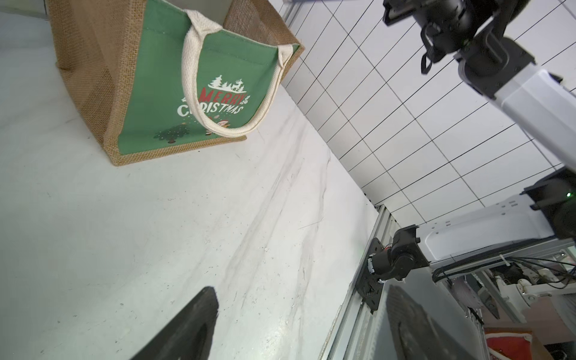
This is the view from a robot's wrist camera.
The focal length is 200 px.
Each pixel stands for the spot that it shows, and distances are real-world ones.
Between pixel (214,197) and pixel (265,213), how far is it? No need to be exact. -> It comes to 105mm.
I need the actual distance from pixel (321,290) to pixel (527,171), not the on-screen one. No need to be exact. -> Looks like 637mm.
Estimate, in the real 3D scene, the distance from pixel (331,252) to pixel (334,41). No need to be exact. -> Looks like 654mm.
